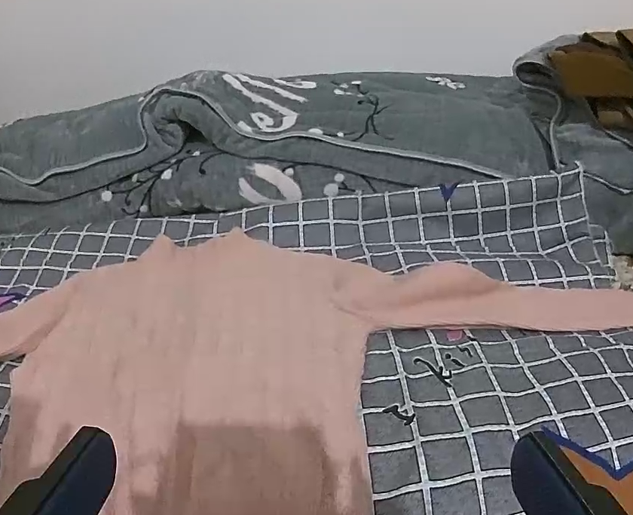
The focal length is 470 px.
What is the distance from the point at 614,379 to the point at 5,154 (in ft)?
3.210

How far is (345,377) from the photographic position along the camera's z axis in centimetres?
38.5

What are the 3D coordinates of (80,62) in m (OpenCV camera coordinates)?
(-0.590, -0.503, 0.991)

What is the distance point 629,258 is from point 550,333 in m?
0.310

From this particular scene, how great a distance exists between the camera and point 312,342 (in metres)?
0.434

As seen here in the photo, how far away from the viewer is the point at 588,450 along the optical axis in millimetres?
302

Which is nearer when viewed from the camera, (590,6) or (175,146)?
(175,146)

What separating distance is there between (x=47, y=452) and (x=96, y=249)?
0.366 metres

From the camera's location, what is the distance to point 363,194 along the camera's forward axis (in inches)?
25.91

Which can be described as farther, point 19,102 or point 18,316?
point 19,102

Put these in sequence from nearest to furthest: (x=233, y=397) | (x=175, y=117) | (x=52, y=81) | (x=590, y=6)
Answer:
(x=233, y=397) → (x=175, y=117) → (x=590, y=6) → (x=52, y=81)

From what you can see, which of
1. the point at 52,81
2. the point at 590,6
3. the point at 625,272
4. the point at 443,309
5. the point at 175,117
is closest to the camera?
the point at 443,309

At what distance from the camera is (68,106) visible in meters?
1.050

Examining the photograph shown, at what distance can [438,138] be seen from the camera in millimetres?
678

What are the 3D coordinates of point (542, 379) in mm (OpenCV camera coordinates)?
(206, 107, 376)

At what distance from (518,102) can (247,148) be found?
49.7 cm

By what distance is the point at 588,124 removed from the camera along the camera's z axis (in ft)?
2.000

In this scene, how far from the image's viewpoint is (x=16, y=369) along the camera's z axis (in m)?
0.395

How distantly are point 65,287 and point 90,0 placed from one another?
805mm

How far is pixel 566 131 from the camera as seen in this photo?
2.042 ft

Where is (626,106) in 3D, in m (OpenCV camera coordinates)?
(0.456, -0.234, 0.551)

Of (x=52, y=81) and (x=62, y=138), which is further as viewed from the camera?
(x=52, y=81)

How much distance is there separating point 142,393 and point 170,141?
45.1cm
